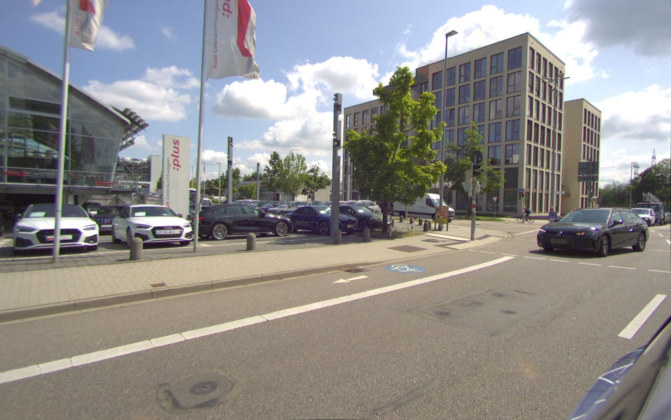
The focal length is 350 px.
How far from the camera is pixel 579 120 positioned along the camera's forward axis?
70371mm

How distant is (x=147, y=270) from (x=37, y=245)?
4240 millimetres

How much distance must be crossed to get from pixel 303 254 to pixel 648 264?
8.94m

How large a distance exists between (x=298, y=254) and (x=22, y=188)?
21367 millimetres

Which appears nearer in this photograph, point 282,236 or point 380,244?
point 380,244

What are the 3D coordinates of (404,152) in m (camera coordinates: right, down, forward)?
(3.39, -2.39, 15.95)

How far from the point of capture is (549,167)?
57.4 m

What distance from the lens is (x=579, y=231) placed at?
1071 cm

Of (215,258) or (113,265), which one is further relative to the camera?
(215,258)

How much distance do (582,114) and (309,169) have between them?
6015 cm

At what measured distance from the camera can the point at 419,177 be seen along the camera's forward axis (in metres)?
14.3

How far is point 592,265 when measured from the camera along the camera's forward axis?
343 inches

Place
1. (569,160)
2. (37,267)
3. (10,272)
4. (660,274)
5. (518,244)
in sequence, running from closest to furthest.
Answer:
(10,272)
(37,267)
(660,274)
(518,244)
(569,160)

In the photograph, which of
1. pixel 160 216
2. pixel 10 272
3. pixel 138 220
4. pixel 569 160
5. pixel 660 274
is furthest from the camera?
pixel 569 160

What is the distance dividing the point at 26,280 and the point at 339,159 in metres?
11.0

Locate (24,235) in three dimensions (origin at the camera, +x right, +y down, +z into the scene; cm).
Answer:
(-775, 72, 878)

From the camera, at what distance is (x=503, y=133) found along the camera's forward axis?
5370 cm

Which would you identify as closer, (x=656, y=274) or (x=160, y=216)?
(x=656, y=274)

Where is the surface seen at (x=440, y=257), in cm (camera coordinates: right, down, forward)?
(313, 142, 988)

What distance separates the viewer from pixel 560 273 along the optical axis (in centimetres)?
773

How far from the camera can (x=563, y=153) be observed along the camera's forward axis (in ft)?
203

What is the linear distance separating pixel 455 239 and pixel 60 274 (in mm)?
12848

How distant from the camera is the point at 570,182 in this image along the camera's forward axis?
7141 cm
